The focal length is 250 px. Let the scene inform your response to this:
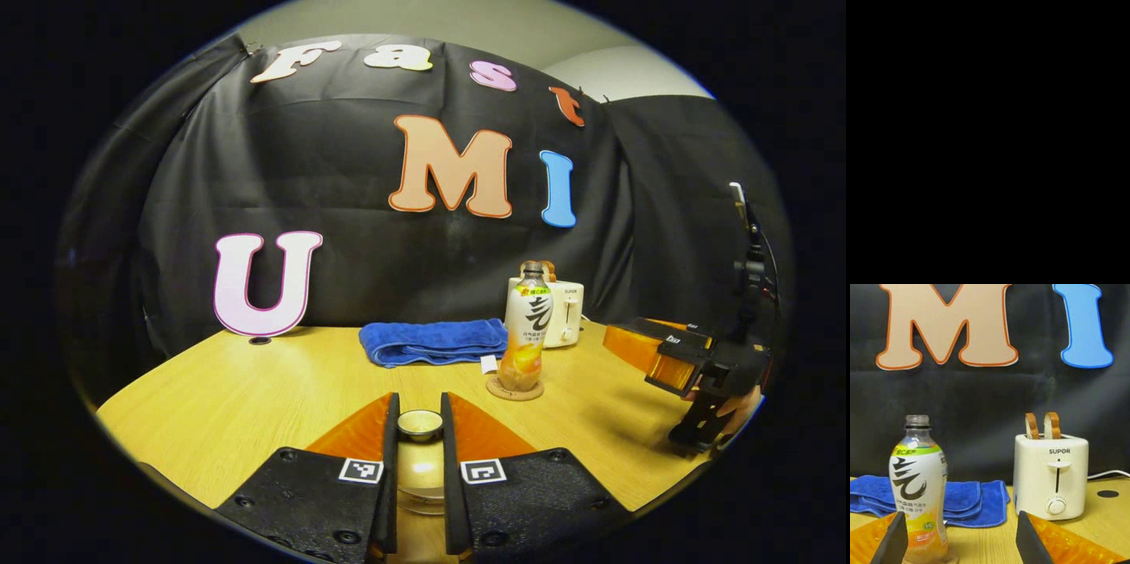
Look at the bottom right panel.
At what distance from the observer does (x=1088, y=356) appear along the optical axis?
2.013 feet

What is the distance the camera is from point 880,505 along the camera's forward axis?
40.4 cm

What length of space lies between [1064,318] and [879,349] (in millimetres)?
535

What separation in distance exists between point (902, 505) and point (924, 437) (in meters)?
0.09

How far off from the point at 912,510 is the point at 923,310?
1.922 feet

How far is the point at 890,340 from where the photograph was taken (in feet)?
1.94

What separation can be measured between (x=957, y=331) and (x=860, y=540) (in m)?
0.61

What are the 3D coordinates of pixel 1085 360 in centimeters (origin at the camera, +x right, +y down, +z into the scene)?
(26.8, -19.2, 61.5)

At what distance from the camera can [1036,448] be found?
0.39 meters

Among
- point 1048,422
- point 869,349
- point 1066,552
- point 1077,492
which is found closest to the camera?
point 1066,552

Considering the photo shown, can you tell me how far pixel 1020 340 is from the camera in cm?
60.7

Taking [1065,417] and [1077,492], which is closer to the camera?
[1077,492]

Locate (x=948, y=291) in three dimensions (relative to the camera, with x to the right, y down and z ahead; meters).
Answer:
(-0.110, -0.425, 0.583)

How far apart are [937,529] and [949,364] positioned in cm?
48.0

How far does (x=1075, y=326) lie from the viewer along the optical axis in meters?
0.60

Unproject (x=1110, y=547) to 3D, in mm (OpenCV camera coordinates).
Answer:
(192, 219, 298)

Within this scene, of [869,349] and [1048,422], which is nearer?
[1048,422]

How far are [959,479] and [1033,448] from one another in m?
0.33

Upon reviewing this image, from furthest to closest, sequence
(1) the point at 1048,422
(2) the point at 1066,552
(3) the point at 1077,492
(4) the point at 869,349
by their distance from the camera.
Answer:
(4) the point at 869,349, (1) the point at 1048,422, (3) the point at 1077,492, (2) the point at 1066,552

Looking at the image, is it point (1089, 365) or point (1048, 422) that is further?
point (1089, 365)

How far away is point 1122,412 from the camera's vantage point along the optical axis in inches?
24.91

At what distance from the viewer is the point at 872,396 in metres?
0.62

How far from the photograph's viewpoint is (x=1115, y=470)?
0.66 meters
